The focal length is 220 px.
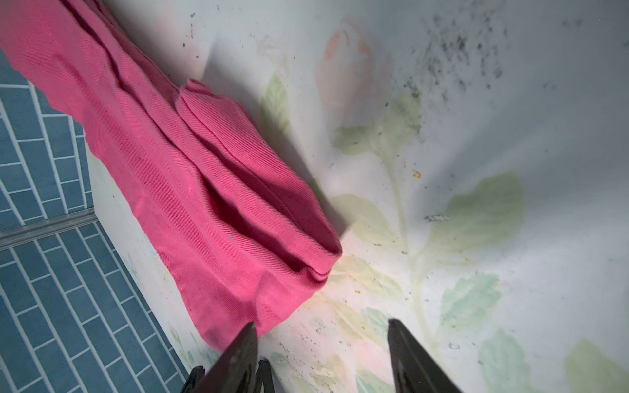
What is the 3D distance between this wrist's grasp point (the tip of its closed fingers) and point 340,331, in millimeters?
108

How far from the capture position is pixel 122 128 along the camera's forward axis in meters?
0.244

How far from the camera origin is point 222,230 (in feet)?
0.545

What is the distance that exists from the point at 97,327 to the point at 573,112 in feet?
3.087

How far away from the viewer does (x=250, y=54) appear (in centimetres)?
15.1

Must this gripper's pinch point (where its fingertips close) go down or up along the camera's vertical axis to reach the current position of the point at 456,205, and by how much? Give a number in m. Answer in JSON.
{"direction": "up", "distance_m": 0.049}

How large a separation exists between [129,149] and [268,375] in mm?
298

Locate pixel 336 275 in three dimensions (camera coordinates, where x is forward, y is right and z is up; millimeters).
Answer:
(169, 16, -54)

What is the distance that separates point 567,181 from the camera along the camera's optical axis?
0.085 metres

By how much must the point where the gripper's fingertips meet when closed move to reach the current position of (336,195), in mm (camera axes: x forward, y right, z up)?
(51, 13, 54)

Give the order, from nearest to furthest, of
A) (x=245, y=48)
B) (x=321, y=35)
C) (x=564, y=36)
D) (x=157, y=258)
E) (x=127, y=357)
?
(x=564, y=36) < (x=321, y=35) < (x=245, y=48) < (x=157, y=258) < (x=127, y=357)

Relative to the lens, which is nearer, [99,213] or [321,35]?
[321,35]

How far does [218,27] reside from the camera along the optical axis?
0.527 feet

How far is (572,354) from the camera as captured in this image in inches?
3.97

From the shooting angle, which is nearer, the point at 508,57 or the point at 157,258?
the point at 508,57

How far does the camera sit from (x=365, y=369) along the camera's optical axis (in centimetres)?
18.5

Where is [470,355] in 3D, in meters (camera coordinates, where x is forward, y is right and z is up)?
(0.129, 0.091, -0.084)

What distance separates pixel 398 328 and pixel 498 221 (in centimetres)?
6.6

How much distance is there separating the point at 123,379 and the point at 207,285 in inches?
24.49

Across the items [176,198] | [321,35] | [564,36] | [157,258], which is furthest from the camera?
[157,258]

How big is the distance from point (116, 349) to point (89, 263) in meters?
0.249

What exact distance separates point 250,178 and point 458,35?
13.1 centimetres

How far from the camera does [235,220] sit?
164mm

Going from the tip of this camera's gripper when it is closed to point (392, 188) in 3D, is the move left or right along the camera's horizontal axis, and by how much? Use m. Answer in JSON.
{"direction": "right", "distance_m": 0.043}

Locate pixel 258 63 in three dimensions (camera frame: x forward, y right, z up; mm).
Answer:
(150, -39, 87)

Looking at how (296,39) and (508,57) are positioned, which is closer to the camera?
(508,57)

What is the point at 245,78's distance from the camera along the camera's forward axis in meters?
0.160
